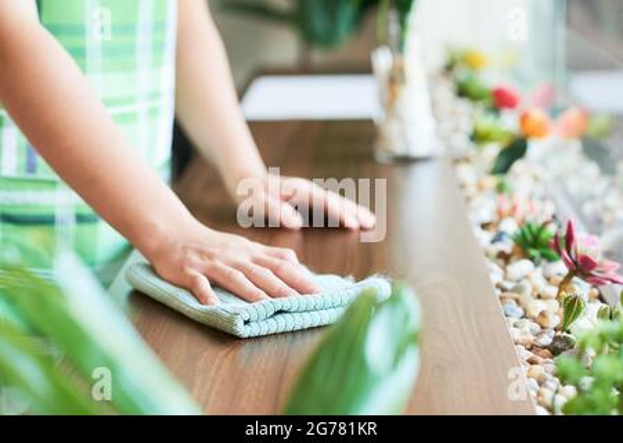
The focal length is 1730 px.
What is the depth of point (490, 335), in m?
1.650
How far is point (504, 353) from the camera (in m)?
1.596
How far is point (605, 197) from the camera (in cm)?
244.3
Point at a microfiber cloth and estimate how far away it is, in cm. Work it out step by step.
Pixel: (259, 310)
Edge pixels: (129, 283), (386, 296)
Size in the image = √((386 − 129)² + (296 − 283)²) = 257 px
Physical size ≈ 25.0 cm
Distance = focal length × physical size ÷ size in the image = 1730 × 25.0 ÷ 257 = 168.3 cm
